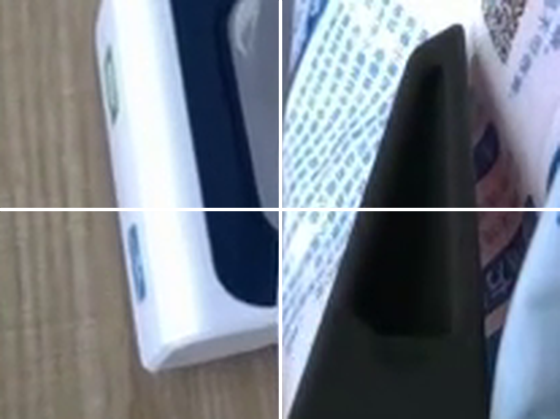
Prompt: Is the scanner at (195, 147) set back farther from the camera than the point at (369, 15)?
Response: yes

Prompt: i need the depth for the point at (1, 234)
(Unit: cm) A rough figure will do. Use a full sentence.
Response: As far as I can tell, the point at (1, 234) is 25cm from the camera.

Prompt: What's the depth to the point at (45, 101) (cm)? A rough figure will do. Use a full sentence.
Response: The z-distance from the camera to the point at (45, 101) is 26cm.

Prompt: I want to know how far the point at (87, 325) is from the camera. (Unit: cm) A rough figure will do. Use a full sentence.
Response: The estimated depth of the point at (87, 325) from the camera is 24cm.

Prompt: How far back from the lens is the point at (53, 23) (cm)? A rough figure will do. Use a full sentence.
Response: As far as I can tell, the point at (53, 23) is 26cm from the camera.

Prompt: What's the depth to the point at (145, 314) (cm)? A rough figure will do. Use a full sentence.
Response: In camera coordinates, the point at (145, 314) has a depth of 22cm.

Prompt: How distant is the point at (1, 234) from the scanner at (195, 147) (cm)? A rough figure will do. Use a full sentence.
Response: Measured in 3D, the distance from the scanner at (195, 147) to the point at (1, 234) is 7cm.

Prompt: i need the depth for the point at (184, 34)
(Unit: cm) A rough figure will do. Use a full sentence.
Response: The point at (184, 34) has a depth from the camera of 21cm.

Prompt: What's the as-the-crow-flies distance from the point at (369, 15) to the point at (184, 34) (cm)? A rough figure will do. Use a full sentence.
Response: Going straight from the point at (369, 15) to the point at (184, 34) covers 8cm.

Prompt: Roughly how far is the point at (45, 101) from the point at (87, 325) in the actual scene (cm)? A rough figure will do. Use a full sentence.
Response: The vector from the point at (45, 101) to the point at (87, 325) has a length of 6cm.

